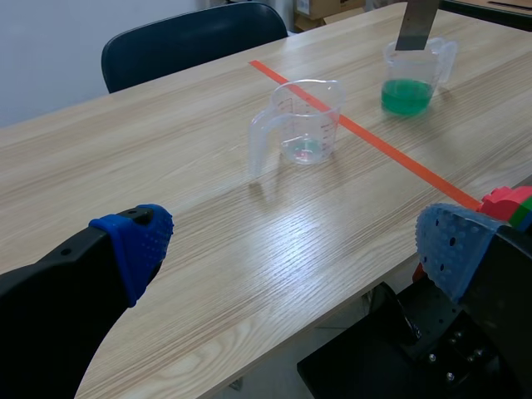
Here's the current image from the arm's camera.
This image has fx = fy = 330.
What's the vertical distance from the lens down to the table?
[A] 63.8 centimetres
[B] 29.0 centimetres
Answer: B
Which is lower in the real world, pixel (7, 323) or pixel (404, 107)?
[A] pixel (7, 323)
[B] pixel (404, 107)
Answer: B
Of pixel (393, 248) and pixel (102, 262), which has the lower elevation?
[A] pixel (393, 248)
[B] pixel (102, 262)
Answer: A
